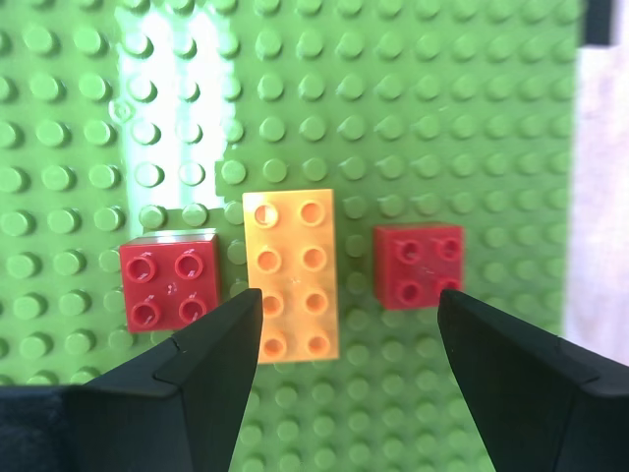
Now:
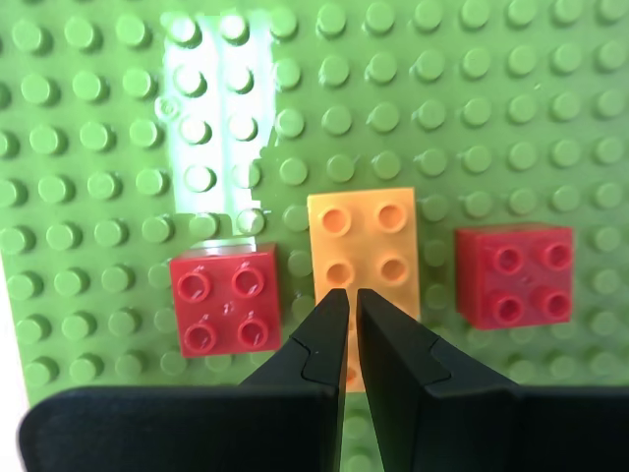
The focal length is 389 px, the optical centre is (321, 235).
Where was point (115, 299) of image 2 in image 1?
[66, 281]
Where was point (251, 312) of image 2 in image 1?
[192, 292]
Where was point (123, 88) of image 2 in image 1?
[79, 90]
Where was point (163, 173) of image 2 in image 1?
[115, 169]
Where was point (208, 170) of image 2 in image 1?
[157, 168]
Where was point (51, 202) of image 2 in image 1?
[6, 191]
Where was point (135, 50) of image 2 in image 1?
[91, 57]
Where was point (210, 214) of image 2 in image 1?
[158, 207]
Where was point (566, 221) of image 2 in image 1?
[464, 222]
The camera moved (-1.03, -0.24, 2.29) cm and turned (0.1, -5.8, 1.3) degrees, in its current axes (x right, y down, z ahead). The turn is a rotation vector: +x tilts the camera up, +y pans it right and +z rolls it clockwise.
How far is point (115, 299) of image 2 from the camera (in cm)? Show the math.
In image 1: (66, 281)
Lens distortion: small
Without the rotation = (66, 281) rotated by (-0.1, 5.8, -1.3) degrees = (120, 284)
Parallax in y = 284 - 299 = -15 px
Pixels from centre = 284 - 235 = 49 px
Depth = (focal length * move down - pixels from centre * move ahead) / parallax = (389 * (-0.24) - 49 * 2.29) / (-15) = (-93.36 - 112.21) / (-15) = -205.57 / (-15) = 13.7 cm
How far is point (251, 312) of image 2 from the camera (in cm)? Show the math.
In image 1: (192, 292)
Lens distortion: small
Without the rotation = (192, 292) rotated by (-0.1, 5.8, -1.3) degrees = (236, 294)
Parallax in y = 294 - 312 = -18 px
Pixels from centre = 294 - 235 = 59 px
Depth = (focal length * move down - pixels from centre * move ahead) / parallax = (389 * (-0.24) - 59 * 2.29) / (-18) = (-93.36 - 135.11) / (-18) = -228.47 / (-18) = 12.7 cm
